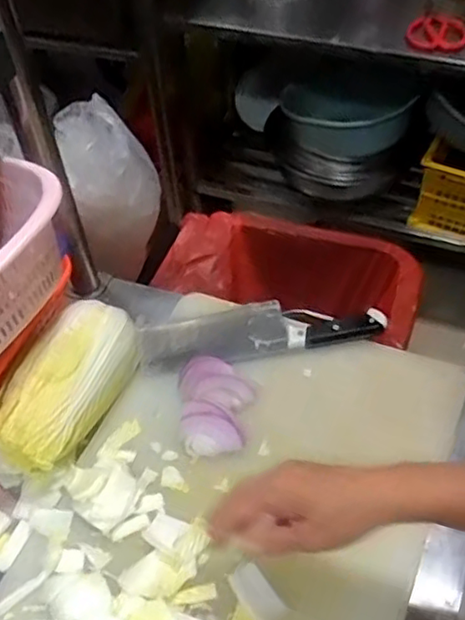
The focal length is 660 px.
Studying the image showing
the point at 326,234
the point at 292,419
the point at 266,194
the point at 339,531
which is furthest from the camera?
the point at 266,194

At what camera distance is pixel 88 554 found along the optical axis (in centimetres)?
59.5

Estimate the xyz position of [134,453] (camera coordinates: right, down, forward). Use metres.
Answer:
(-0.102, 0.151, 0.671)

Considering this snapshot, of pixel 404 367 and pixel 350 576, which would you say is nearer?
pixel 350 576

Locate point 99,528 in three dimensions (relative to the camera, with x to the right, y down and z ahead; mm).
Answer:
(-128, 211, 610)

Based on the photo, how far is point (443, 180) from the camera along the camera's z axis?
70.35 inches

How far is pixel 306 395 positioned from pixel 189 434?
5.58 inches

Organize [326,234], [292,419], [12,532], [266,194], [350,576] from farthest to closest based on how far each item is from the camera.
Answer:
[266,194], [326,234], [292,419], [12,532], [350,576]

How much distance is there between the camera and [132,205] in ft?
3.43

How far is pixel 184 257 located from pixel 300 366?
59.2cm

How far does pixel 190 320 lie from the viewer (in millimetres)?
797

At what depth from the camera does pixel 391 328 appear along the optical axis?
1.28 metres

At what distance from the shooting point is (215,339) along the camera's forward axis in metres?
0.77

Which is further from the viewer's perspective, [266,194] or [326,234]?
[266,194]

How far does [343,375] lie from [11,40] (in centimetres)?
47.7

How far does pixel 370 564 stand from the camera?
56.3cm

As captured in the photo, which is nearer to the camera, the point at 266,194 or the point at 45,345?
the point at 45,345

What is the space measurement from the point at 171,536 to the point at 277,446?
0.499 ft

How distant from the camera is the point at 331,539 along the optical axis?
1.536 feet

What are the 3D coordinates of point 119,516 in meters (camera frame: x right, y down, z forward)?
(-0.108, 0.198, 0.609)

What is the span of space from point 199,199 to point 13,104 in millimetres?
1320

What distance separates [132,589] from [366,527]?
0.23 meters

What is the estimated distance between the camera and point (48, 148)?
724 mm
